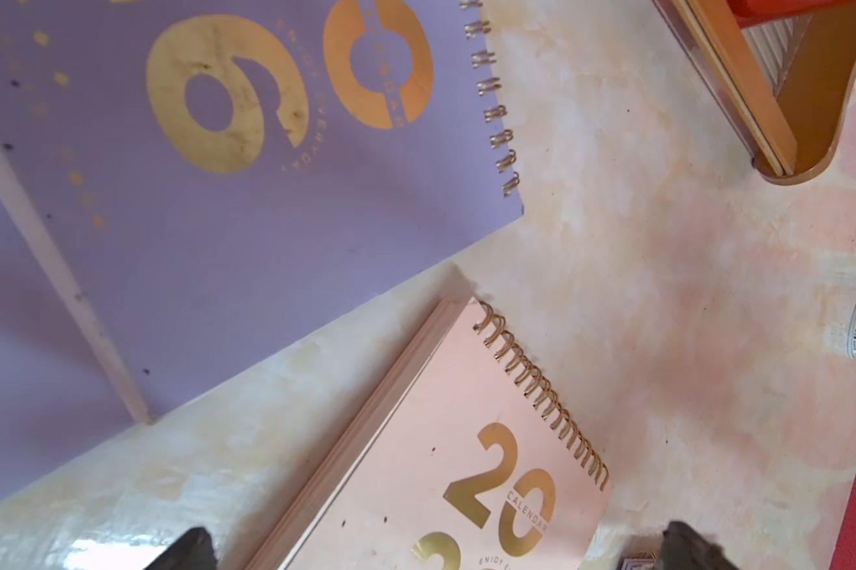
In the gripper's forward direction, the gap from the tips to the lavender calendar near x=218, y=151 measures 4.8 centimetres.
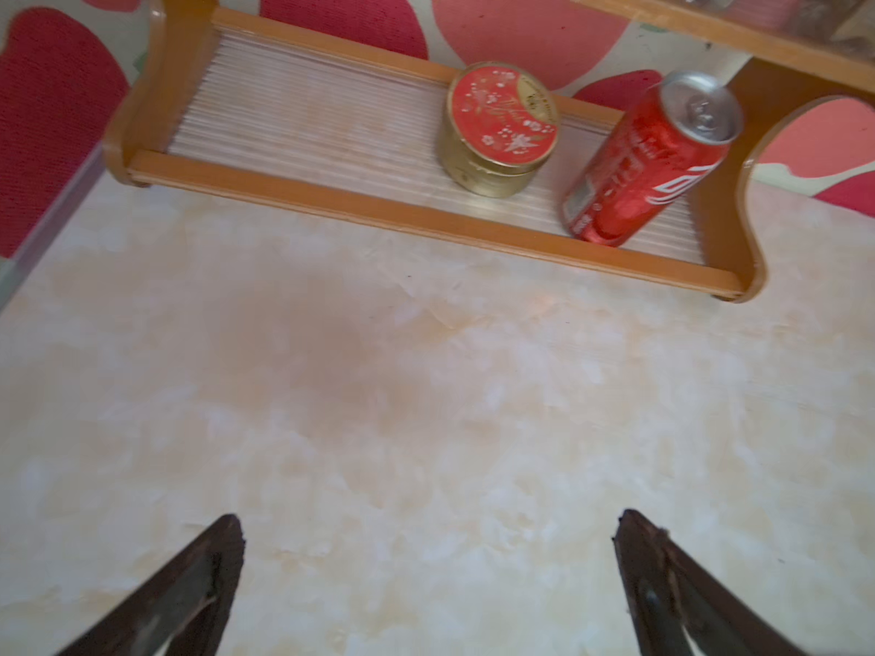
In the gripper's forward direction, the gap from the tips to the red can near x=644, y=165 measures 19.0 centimetres.
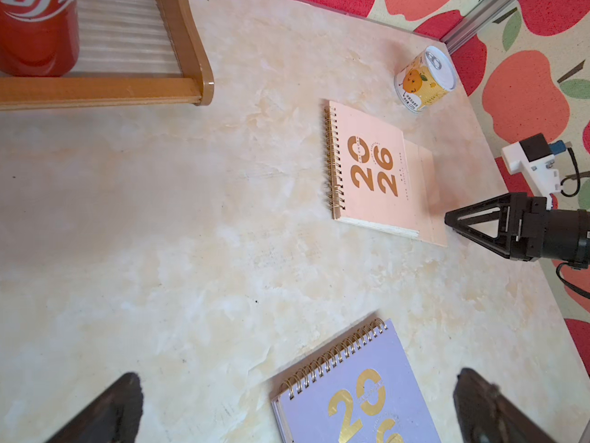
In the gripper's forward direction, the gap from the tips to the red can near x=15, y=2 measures 13.8 centimetres.
